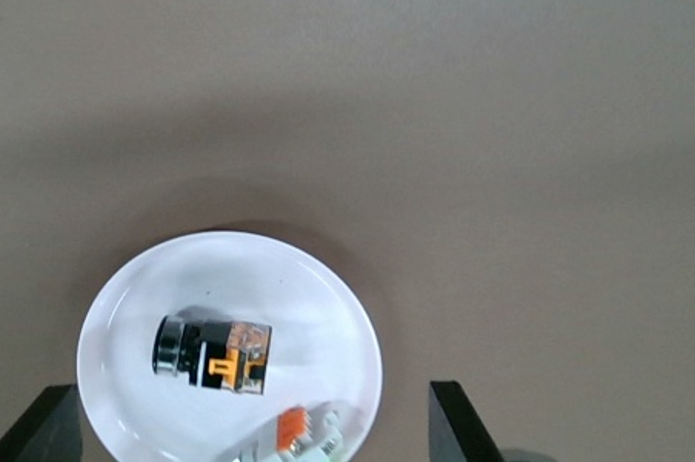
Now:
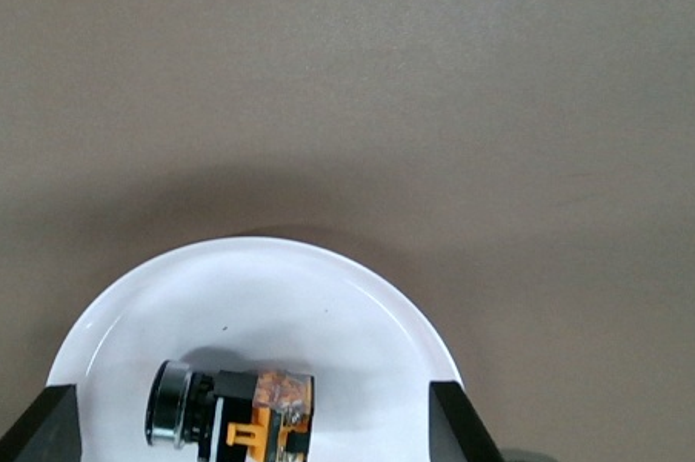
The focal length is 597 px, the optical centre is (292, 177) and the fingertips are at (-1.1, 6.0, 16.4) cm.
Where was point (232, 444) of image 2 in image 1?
[213, 373]
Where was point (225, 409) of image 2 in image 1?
[207, 349]
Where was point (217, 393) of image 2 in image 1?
[202, 339]
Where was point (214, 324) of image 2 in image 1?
[200, 289]
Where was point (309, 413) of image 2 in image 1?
[266, 353]
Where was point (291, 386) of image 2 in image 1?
[254, 334]
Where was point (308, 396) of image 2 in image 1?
[266, 341]
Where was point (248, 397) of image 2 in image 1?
[223, 342]
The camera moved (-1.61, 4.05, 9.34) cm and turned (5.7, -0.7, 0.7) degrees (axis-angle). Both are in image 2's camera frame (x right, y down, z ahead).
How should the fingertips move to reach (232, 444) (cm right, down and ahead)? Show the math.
Same point in image 1: (213, 373)
Lens distortion: small
Without the rotation = (213, 373) rotated by (-5.7, 0.7, -0.7) degrees = (220, 442)
Shift in x = 220 - 232 = -12 px
Pixels from centre = 220 - 292 = -72 px
Depth = (focal length * move right - pixels from centre * move ahead) / shift = (597 * (-1.61) - (-72) * 9.34) / (-12) = (-961.17 - (-672.48)) / (-12) = -288.69 / (-12) = 24.1 cm
Right of the camera = (x - centre x) * depth / focal length = (232 - 292) * 24.1 / 597 = -2.4 cm
Down from the camera = (y - centre y) * depth / focal length = (444 - 177) * 24.1 / 597 = 10.8 cm
Offset = (right, down, depth) - fingertips = (-2.4, 10.8, 24.1) - (-1.1, 6.0, 16.4) = (-1.3, 4.8, 7.7) cm
Between the fingers? no
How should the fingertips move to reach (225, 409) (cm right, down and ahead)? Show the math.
Same point in image 1: (207, 349)
Lens distortion: small, but the point shifts too little to triangulate reliably
Depth by eye: about 23.4 cm
Right of the camera = (x - centre x) * depth / focal length = (225 - 292) * 23.4 / 597 = -2.6 cm
Down from the camera = (y - centre y) * depth / focal length = (409 - 177) * 23.4 / 597 = 9.1 cm
Offset = (right, down, depth) - fingertips = (-2.6, 9.1, 23.4) - (-1.1, 6.0, 16.4) = (-1.5, 3.1, 7.0) cm
Between the fingers? no
